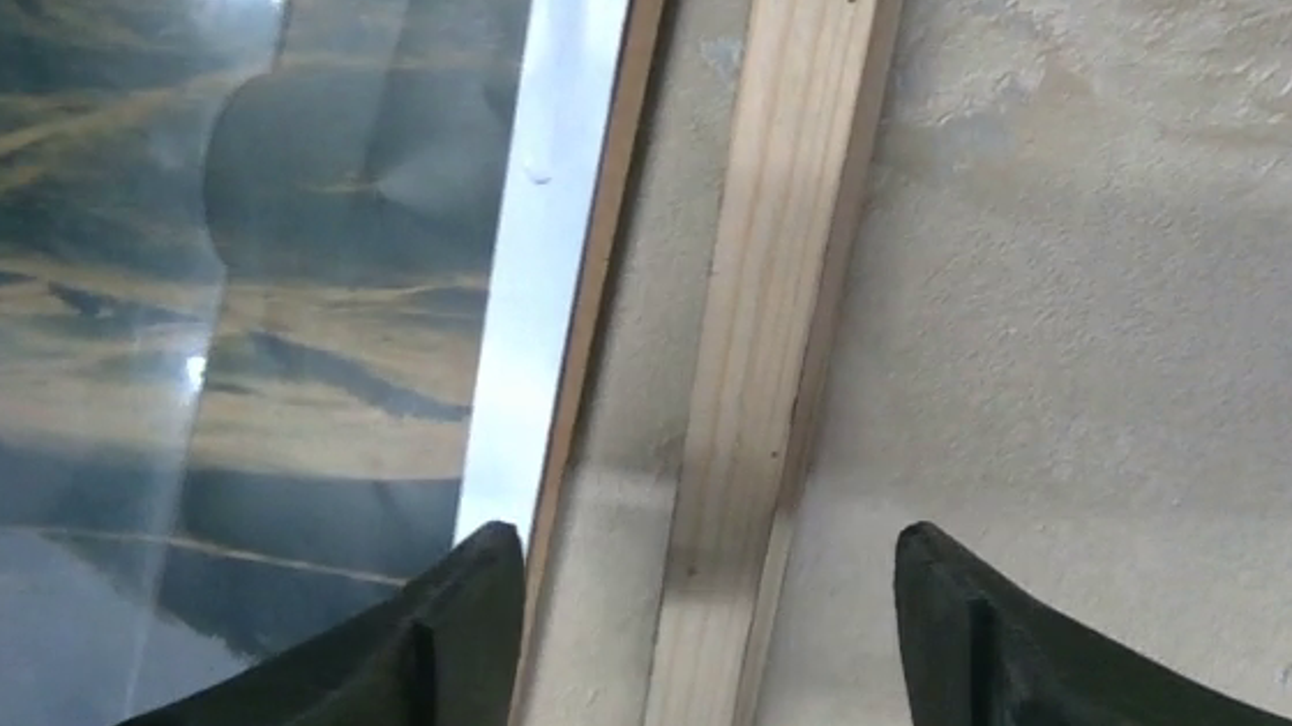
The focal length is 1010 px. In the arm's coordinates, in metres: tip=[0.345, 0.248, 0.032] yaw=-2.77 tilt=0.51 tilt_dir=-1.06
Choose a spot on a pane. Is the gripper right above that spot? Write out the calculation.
Pane: at (100, 321)
Where the gripper would land: (711, 532)
Offset right in the picture ≈ -0.098 m
Offset up in the picture ≈ 0.029 m
Picture right, in the arm's axes = (cos(yaw), sin(yaw)) = (cos(-2.77), sin(-2.77)) = (-0.932, -0.363)
Picture up, in the arm's axes = (-sin(yaw), cos(yaw)) = (0.363, -0.932)
Move = offset right · picture right + offset up · picture up = -0.098 · (-0.932, -0.363) + 0.029 · (0.363, -0.932) = (0.102, 0.009) m
New position = tip + move = (0.345, 0.248) + (0.102, 0.009) = (0.447, 0.257) m
Length of the move = √(0.102² + 0.009²) = 0.102 m
Lined up (within 0.02 m)? 0.102 ≥ 0.02, so no
